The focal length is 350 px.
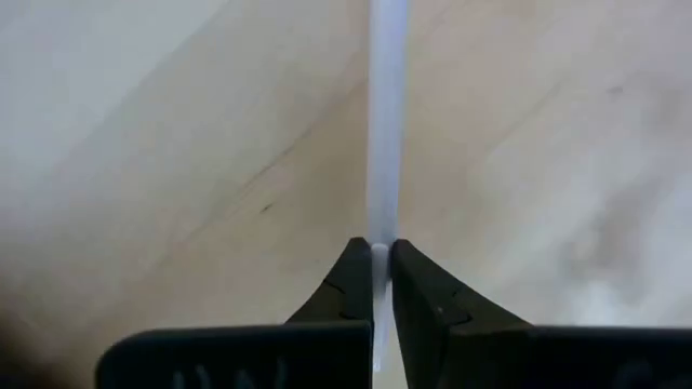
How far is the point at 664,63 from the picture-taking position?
12.9 centimetres

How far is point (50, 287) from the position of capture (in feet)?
0.427

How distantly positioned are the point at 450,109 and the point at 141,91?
10.8 centimetres

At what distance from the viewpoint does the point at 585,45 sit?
0.125m

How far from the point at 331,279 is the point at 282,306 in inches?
2.78

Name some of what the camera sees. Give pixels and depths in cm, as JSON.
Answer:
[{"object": "thin pale stick", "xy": [388, 130], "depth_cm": 12.6}]

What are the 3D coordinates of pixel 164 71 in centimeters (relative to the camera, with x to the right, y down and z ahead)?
(-6.2, -4.2, 11.6)

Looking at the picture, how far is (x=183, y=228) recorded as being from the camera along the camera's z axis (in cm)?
12.9

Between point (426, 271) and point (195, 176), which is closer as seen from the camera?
point (426, 271)

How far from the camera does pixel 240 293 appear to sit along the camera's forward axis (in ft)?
0.449

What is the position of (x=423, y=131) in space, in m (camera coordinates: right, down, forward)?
(0.027, -0.024, 0.128)

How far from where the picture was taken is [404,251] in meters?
0.094

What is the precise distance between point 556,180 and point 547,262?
34mm

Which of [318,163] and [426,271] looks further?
[318,163]

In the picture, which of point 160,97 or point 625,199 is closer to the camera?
point 160,97

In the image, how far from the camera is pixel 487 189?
0.135 metres

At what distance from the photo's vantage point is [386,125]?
0.126m

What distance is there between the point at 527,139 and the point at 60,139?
0.167 m
